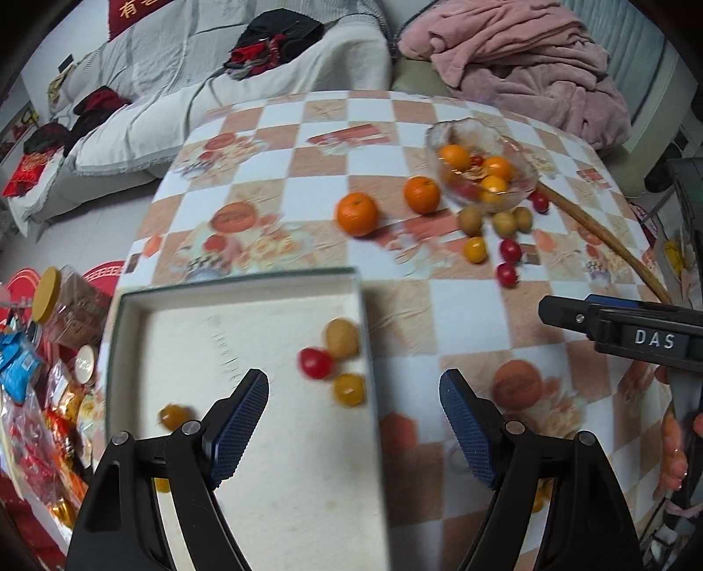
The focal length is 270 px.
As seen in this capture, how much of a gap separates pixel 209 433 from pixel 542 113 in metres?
0.77

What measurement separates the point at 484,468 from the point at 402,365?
5.06 inches

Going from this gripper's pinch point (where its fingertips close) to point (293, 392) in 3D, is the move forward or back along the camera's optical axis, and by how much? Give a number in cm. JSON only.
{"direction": "forward", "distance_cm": 4.7}

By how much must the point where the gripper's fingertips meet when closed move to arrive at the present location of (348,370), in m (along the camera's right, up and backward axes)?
(-0.004, -0.014, -0.054)

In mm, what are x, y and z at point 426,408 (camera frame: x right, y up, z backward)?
(51, -77, -176)

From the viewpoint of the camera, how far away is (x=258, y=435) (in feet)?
0.54

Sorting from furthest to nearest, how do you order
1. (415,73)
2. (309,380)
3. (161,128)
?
(161,128), (415,73), (309,380)

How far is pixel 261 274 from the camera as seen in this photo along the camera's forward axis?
7.12 inches

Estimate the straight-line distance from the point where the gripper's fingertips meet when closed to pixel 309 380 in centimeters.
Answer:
6.3

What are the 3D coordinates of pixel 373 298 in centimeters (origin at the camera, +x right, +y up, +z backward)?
(1.5, 0.1, -21.2)

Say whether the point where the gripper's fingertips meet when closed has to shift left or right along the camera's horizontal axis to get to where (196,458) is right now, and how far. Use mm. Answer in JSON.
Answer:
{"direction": "left", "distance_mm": 44}

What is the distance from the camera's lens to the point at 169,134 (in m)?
0.65

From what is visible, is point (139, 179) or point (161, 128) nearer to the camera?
point (161, 128)

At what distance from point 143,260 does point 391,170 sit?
0.959ft

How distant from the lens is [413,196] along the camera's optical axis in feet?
0.76

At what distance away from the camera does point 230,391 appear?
176 mm

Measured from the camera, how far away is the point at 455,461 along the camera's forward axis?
0.523ft

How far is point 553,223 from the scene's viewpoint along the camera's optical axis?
0.823 ft

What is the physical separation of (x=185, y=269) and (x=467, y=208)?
27.1cm

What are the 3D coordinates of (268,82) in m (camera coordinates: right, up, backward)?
(-0.249, 0.633, -0.573)

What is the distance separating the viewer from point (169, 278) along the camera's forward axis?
0.22 m

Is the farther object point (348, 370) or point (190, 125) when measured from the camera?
point (190, 125)

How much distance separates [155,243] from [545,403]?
0.41 meters

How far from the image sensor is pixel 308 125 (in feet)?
1.03

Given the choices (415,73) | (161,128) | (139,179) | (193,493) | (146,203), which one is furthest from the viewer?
(146,203)

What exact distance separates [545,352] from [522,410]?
0.183ft

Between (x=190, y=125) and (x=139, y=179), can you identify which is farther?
(x=139, y=179)
